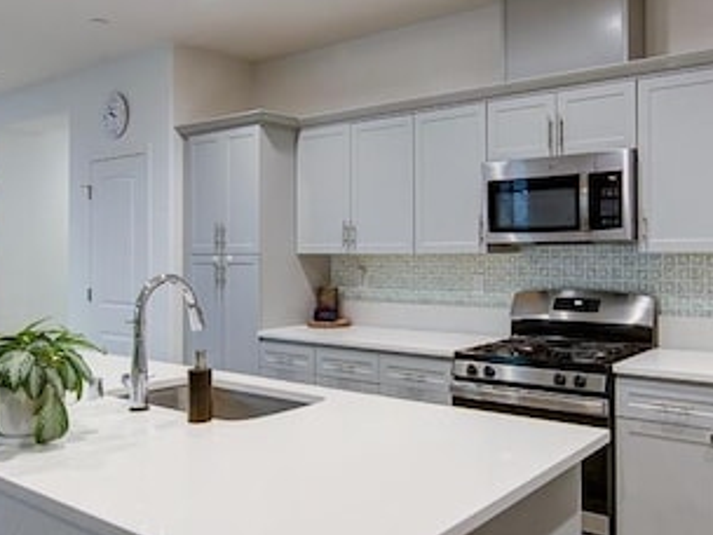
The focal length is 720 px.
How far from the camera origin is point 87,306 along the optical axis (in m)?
5.43

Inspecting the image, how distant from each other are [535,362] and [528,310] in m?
0.70

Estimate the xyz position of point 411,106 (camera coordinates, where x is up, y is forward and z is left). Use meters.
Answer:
(0.88, 3.90, -0.31)

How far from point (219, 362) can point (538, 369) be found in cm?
223

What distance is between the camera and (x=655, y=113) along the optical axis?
3017 mm

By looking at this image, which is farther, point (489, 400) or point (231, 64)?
point (231, 64)

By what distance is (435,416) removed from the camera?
1.96 m

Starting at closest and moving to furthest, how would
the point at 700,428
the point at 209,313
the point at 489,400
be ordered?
the point at 700,428 → the point at 489,400 → the point at 209,313

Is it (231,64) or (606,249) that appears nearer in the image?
(606,249)

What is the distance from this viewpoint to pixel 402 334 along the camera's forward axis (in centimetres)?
413

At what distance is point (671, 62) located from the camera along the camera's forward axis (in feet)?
9.63

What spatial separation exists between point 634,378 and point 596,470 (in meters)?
0.41

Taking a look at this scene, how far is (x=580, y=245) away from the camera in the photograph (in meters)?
3.53

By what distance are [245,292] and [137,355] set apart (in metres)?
2.23

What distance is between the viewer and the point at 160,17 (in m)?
4.26

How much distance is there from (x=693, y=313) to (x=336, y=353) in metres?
1.82

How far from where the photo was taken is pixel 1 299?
6.60m

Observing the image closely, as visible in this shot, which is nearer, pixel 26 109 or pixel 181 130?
pixel 181 130

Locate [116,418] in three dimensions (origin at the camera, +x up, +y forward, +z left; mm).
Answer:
(-420, 2052, 657)

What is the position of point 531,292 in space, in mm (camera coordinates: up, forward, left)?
(-131, 3708, -930)

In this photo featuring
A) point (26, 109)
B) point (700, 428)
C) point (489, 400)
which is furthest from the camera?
point (26, 109)

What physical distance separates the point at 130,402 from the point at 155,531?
1079 mm

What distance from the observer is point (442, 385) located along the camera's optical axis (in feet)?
11.2
